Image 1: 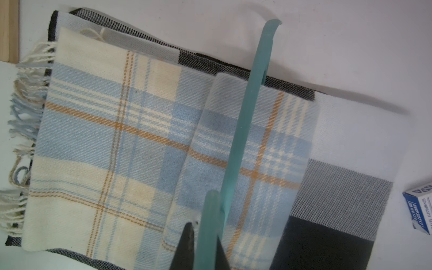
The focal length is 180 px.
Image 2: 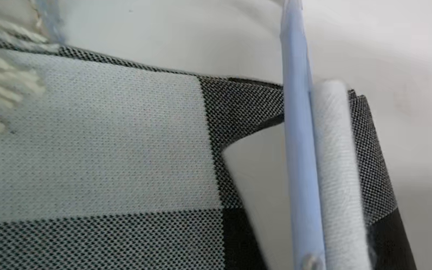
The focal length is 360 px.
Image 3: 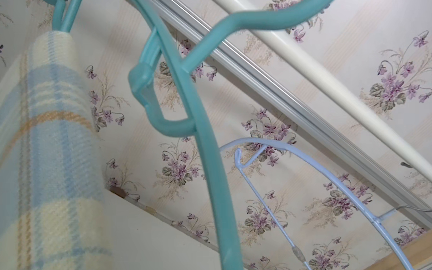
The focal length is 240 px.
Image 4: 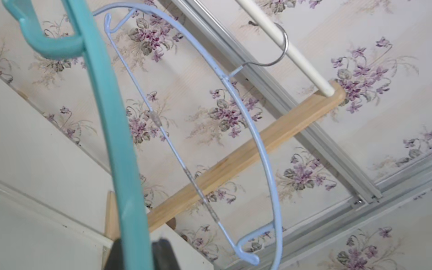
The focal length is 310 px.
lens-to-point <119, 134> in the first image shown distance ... 20.1 cm
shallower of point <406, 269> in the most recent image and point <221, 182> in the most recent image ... point <221, 182> in the most recent image
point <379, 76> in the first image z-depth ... 23.8 cm
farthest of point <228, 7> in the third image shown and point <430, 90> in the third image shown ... point <430, 90> in the third image shown
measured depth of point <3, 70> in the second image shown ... 19.7 cm
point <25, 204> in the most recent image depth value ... 47.4 cm
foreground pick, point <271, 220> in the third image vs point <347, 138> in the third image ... point <347, 138> in the third image
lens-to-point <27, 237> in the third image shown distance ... 9.9 cm
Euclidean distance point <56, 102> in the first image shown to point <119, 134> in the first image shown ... 7.4 cm
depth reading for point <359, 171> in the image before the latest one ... 44.7 cm
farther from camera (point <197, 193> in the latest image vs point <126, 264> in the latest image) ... point <197, 193> in the latest image
